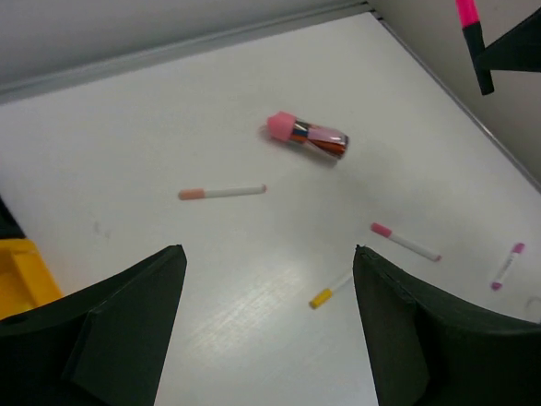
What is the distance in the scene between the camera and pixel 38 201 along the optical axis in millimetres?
442

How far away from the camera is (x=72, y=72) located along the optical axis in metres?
0.549

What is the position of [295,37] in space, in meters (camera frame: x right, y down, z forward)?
(0.050, -0.333, 0.729)

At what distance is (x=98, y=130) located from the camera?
1.671ft

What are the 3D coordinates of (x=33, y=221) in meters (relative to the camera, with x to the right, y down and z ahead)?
(-0.279, 0.022, 0.429)

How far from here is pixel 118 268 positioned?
0.431 meters

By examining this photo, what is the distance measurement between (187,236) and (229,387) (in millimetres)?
188

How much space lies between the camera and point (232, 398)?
39.9cm

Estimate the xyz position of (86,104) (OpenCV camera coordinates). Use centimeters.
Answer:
(-26.3, -14.0, 52.3)

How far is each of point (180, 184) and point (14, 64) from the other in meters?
0.286

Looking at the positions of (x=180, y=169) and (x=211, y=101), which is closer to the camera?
(x=180, y=169)

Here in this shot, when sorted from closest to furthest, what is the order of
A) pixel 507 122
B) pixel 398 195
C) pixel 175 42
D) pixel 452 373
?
pixel 452 373 → pixel 398 195 → pixel 175 42 → pixel 507 122

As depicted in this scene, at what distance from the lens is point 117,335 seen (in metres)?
0.092

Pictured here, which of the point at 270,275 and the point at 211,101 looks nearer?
the point at 270,275

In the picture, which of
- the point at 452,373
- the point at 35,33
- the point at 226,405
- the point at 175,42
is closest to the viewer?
the point at 452,373

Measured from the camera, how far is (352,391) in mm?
437

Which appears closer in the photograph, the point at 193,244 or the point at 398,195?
the point at 193,244

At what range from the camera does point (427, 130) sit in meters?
0.710

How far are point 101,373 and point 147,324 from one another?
27 mm

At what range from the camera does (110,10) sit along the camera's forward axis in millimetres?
540

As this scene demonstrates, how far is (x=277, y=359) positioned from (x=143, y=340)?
1.175 feet

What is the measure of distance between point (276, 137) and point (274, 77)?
13.7 centimetres

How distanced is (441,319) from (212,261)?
41.5cm
